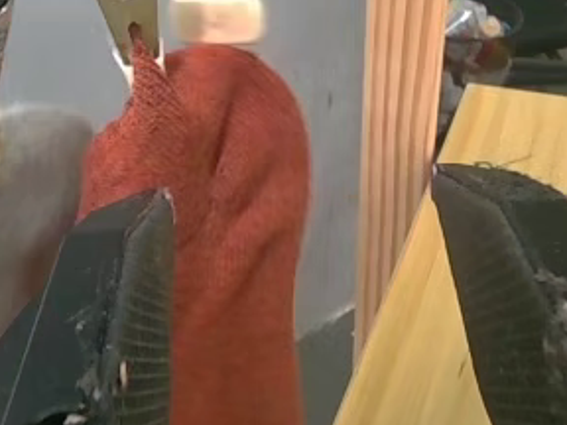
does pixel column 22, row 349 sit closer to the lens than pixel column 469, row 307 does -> yes
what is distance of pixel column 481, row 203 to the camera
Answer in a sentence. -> I'd say 9 centimetres.
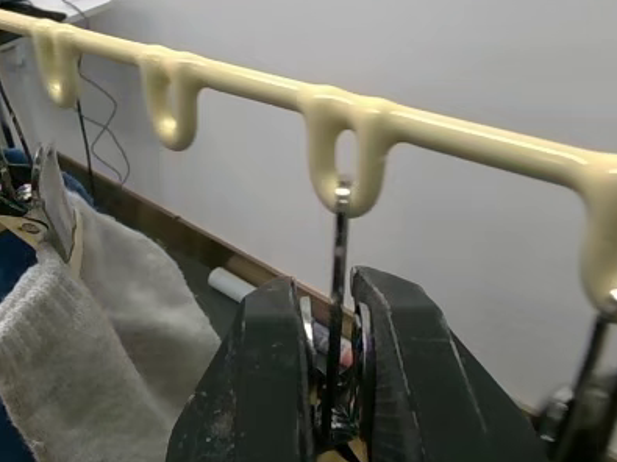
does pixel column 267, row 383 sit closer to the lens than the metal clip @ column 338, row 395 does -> yes
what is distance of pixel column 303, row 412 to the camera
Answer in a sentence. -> I'd say 7 centimetres.
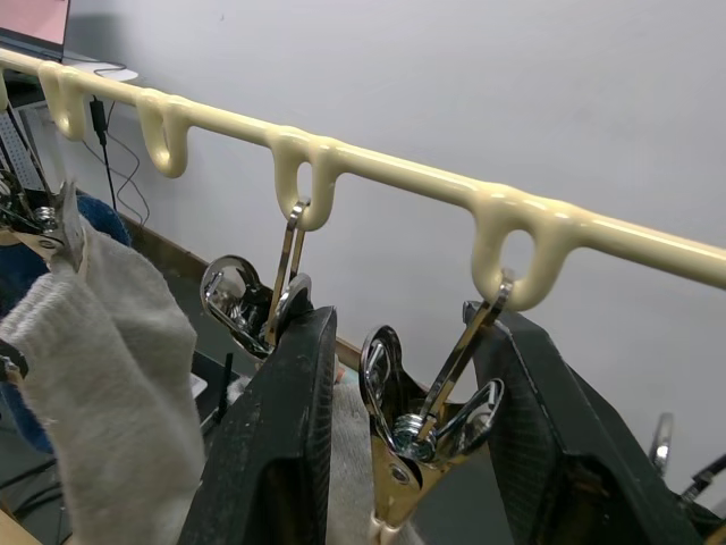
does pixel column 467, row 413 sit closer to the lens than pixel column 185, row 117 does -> yes
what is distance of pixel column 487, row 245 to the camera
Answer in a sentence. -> I'd say 8 centimetres.
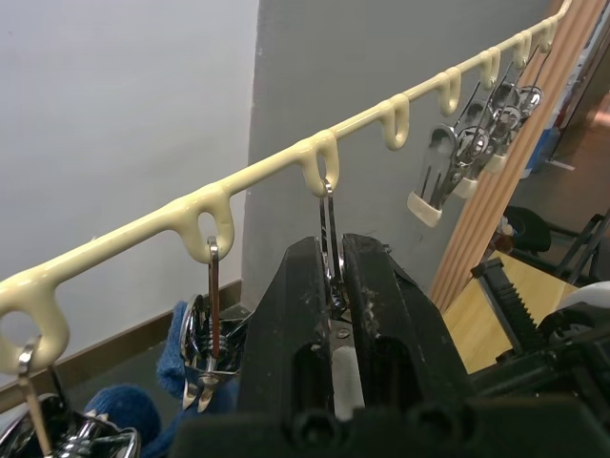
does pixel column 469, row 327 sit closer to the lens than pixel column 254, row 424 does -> no
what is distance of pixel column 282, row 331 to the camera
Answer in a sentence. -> I'd say 7 centimetres.
